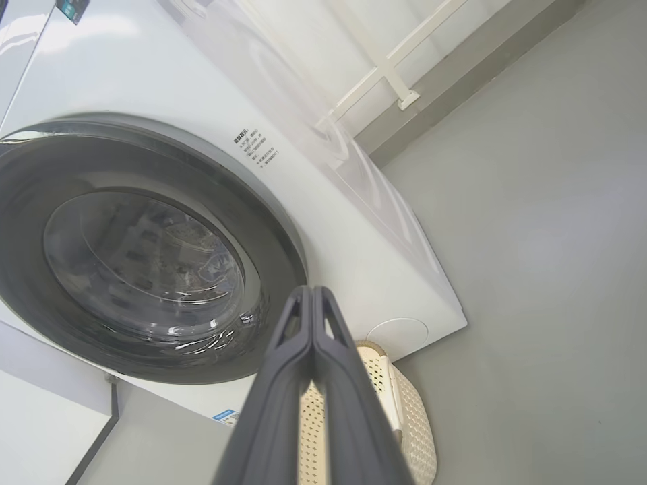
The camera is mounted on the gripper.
Prompt: If you stretched a string from the point at <114, 464> straight to the point at <452, 375>, how long would it be? Report lengths in millimetres.
Response: Somewhere around 1494 mm.

Prompt: camera to the point at <452, 375> distance pls
Report lengths in millimetres.
Response: It's roughly 566 mm from the lens.

Prompt: what is distance of the point at <497, 166> to the camera
Report lengths in millimetres.
Response: Somewhere near 833 mm.

Prompt: Between the point at <114, 464> and the point at <559, 210>, which is at greater depth?
Response: It would be the point at <114, 464>.

